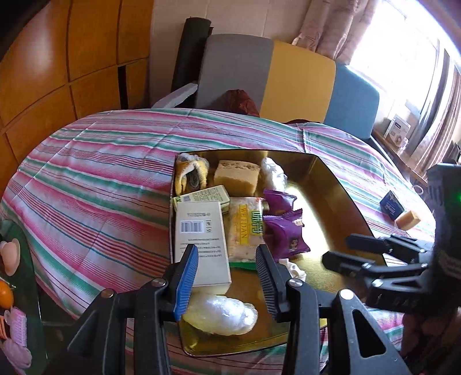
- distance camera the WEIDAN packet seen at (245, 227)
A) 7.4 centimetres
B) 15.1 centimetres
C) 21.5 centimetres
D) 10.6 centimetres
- C
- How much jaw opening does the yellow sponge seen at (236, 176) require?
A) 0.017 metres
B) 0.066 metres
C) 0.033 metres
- B
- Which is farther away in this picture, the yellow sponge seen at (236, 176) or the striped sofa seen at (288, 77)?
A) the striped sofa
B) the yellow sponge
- A
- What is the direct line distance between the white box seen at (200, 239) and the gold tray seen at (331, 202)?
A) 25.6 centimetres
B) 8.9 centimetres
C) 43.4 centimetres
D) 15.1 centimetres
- A
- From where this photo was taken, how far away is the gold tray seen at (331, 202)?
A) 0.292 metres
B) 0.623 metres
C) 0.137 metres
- A
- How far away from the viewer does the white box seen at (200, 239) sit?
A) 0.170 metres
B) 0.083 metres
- A
